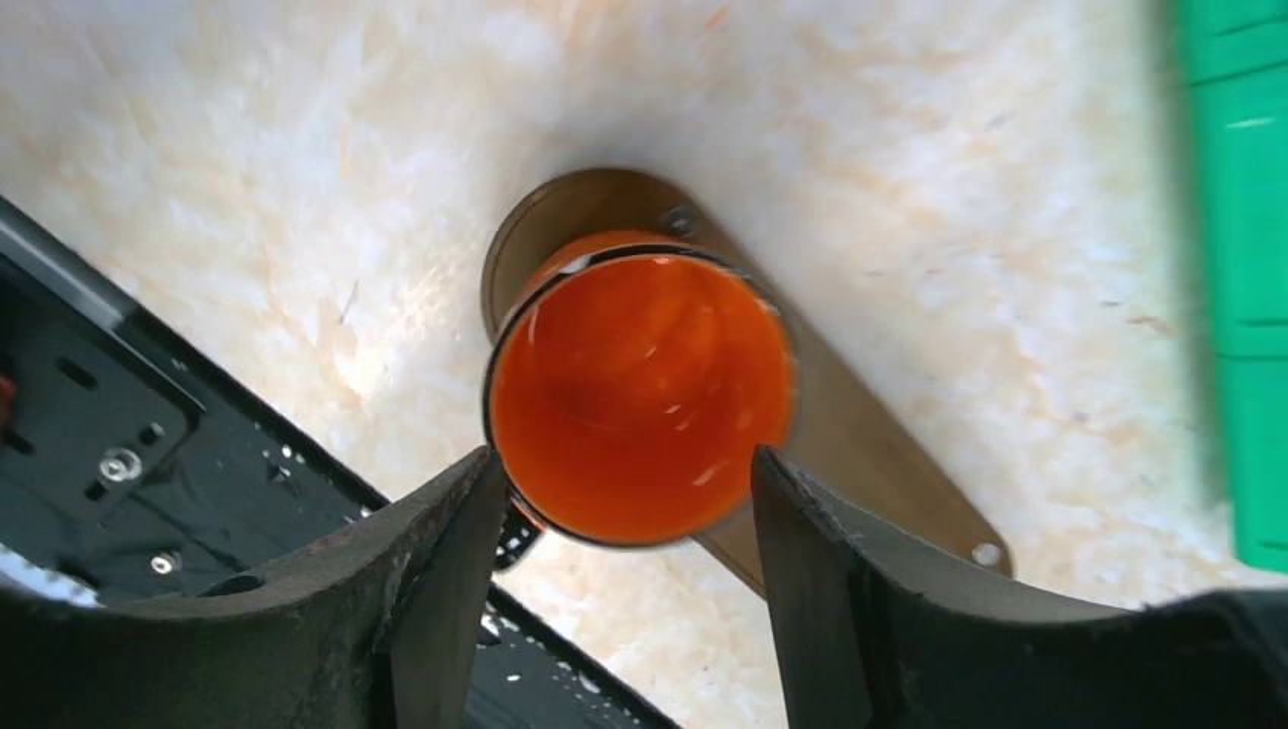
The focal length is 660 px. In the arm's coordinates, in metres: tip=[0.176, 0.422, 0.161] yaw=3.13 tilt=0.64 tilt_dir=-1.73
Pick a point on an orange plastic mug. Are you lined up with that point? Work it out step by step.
Orange plastic mug: at (641, 368)
Going straight down, the gripper lands at: (597, 346)
Error right in the image ≈ 0.018 m
Error up in the image ≈ -0.009 m
Image right, in the arm's axes = (cos(yaw), sin(yaw)) = (cos(3.13), sin(3.13)) = (-1.000, 0.012)
Image up, in the arm's axes = (-sin(yaw), cos(yaw)) = (-0.012, -1.000)
Move = error right × image right + error up × image up = 0.018 × (-1.000, 0.012) + (-0.009) × (-0.012, -1.000) = (-0.018, 0.009) m
Target = tip + move = (0.176, 0.422) + (-0.018, 0.009) = (0.158, 0.431) m
Distance to move = √((-0.018)² + 0.009²) = 0.02012 m
Lined up (within 0.02 m)? 0.02012 ≥ 0.02, so no
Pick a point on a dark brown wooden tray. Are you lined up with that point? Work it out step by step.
Dark brown wooden tray: at (851, 444)
Going straight down, the gripper lands at: (597, 346)
Error right in the image ≈ 0.111 m
Error up in the image ≈ -0.044 m
Image right, in the arm's axes = (cos(yaw), sin(yaw)) = (cos(3.13), sin(3.13)) = (-1.000, 0.012)
Image up, in the arm's axes = (-sin(yaw), cos(yaw)) = (-0.012, -1.000)
Move = error right × image right + error up × image up = 0.111 × (-1.000, 0.012) + (-0.044) × (-0.012, -1.000) = (-0.110, 0.045) m
Target = tip + move = (0.176, 0.422) + (-0.110, 0.045) = (0.066, 0.467) m
Distance to move = √((-0.110)² + 0.045²) = 0.119 m
Lined up (within 0.02 m)? 0.119 ≥ 0.02, so no
